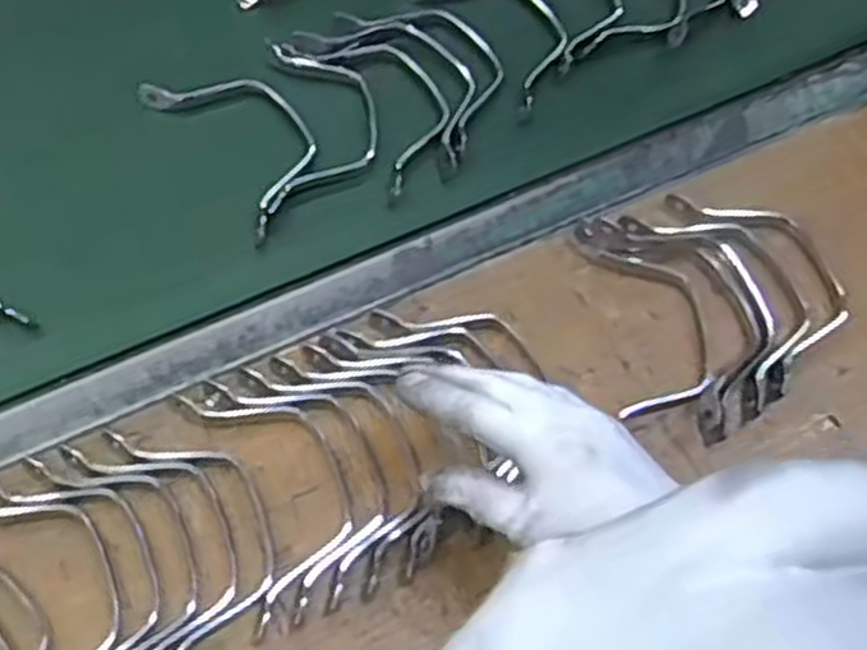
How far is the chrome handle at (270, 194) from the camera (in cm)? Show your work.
Edges: (141, 85), (267, 239)
Physical size ≈ 13.2 cm
Size in the image = √((267 - 141)² + (239 - 85)²) = 199 px
Focal length ≈ 960 px
Distance = focal length × physical size / size in the image = 960 × 13.2 / 199 = 63.7 cm
